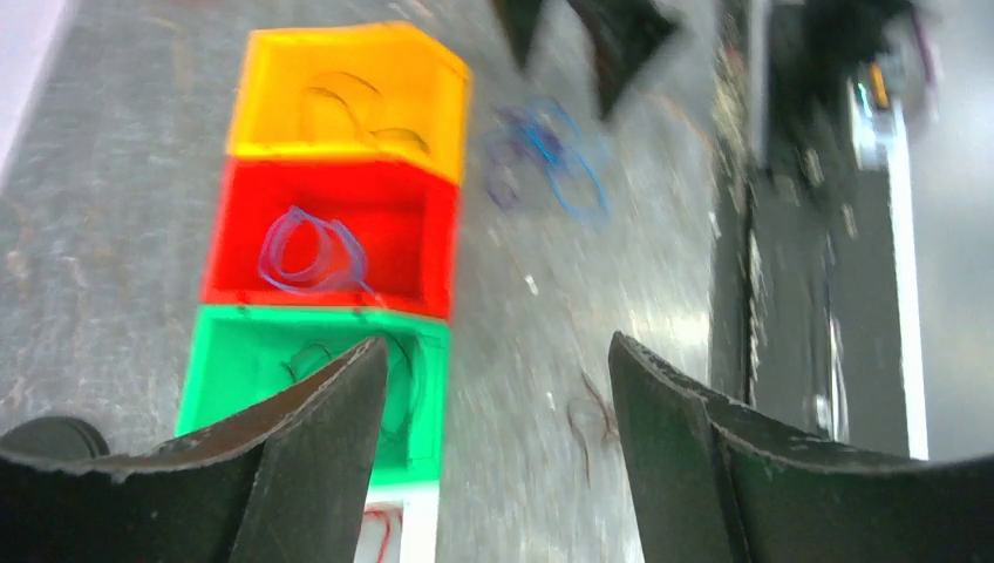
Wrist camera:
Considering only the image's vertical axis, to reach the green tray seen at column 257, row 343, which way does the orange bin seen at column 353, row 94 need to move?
down
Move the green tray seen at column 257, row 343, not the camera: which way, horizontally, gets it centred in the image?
right
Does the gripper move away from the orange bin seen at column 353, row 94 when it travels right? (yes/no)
Yes.
